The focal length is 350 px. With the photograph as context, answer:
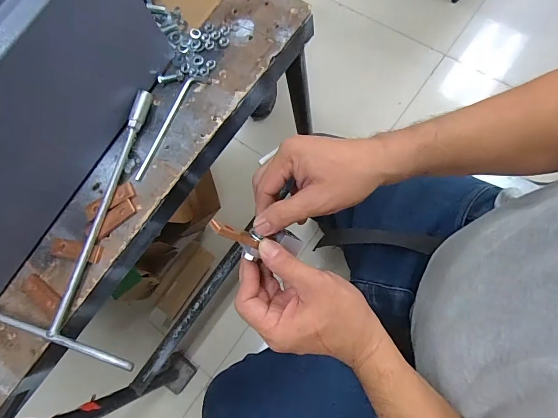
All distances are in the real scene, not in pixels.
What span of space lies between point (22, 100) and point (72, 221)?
0.501ft

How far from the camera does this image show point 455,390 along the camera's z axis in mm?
306

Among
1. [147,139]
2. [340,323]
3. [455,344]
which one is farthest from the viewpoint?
[147,139]

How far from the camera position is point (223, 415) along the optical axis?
1.559ft

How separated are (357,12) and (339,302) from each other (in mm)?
1182

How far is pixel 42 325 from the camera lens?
362 mm

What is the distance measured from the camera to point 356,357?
0.28m

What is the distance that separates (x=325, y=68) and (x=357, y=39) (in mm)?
135

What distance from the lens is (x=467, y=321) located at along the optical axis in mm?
292

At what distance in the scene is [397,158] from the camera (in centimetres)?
28.8

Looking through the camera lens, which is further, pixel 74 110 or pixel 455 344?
pixel 74 110

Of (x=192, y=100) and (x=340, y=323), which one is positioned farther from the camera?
(x=192, y=100)

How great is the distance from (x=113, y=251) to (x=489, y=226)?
381 millimetres

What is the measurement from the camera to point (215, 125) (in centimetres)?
39.9

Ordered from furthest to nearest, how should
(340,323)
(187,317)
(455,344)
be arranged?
(187,317) > (455,344) > (340,323)

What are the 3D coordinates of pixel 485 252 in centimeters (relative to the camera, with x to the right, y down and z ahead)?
(17.7, 3.8, 30.1)

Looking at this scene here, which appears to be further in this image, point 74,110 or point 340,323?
point 74,110

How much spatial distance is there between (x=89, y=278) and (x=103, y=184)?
10.8 centimetres

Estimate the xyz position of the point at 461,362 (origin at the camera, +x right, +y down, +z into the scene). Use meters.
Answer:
(0.155, 0.130, 0.297)

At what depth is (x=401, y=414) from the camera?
26.5 centimetres

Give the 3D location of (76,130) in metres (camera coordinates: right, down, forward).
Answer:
(-0.248, -0.096, 0.427)

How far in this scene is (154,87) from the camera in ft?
1.40
